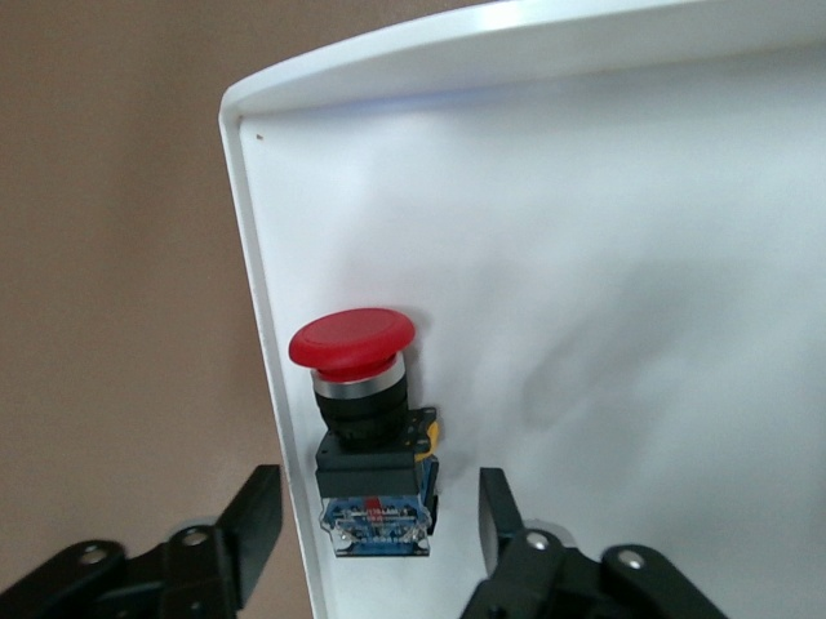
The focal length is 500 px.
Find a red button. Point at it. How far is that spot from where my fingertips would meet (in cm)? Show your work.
Where the fingertips would meet: pixel (383, 493), depth ≈ 16.4 cm
Red button: pixel (351, 344), depth ≈ 15.3 cm
Forward = object depth - fingertip depth = 15.3 - 16.4 = -1.1 cm
Right of the fingertips ≈ -0.9 cm
Down from the fingertips ≈ -4.9 cm
Straight-line distance = √(forward² + right² + down²) = √((-1.1)² + (-0.9)² + (-4.9)²) = 5.1 cm
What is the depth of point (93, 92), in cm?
29.9
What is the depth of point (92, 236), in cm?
32.5
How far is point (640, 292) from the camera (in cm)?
15.9
